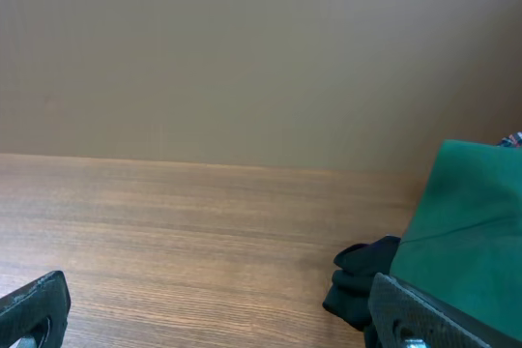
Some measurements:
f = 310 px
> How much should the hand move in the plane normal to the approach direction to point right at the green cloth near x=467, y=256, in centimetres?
right: 15.5, then down: 6.1
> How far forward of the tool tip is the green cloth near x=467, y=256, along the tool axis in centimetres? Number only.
8.9
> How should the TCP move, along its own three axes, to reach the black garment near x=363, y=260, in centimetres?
right: 13.4, then down: 13.4, then forward: 17.3
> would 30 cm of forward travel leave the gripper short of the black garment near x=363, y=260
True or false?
false
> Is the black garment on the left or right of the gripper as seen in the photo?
right
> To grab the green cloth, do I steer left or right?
right
